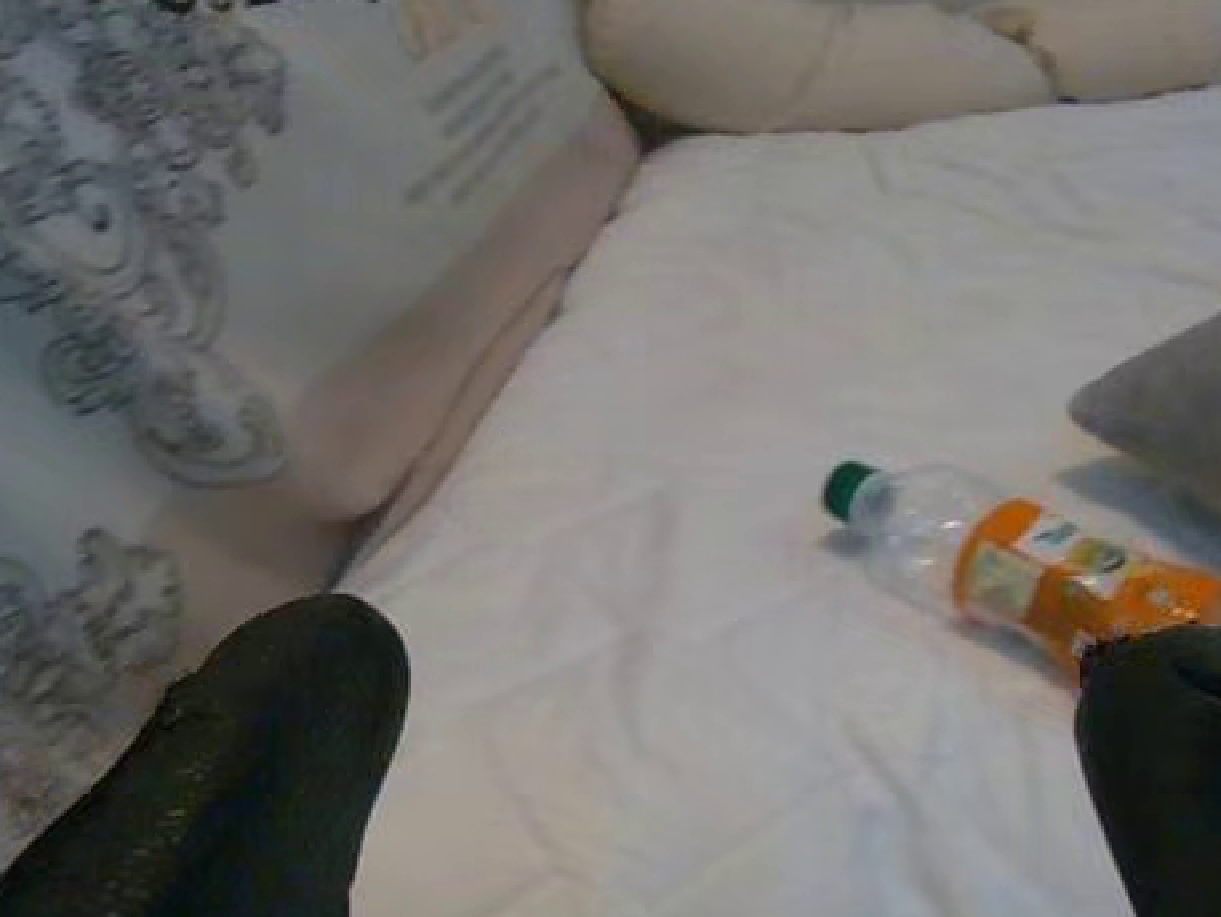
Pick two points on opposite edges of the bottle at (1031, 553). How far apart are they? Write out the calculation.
True size ≈ 4.9 cm
Edges: (1001, 626), (1048, 513)
Apparent size = √((1048 - 1001)² + (626 - 513)²) = 122 px
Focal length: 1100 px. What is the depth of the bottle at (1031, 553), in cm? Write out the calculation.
Distance from the camera = focal length · true size / apparent size = 1100 · 4.9 / 122 = 44.2 cm
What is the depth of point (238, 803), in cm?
6.8
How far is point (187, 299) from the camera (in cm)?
49.9
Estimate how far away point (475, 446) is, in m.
0.67
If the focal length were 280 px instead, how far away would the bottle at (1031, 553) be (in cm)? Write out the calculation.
Distance from the camera = focal length · true size / apparent size = 280 · 4.9 / 122 = 11.2 cm
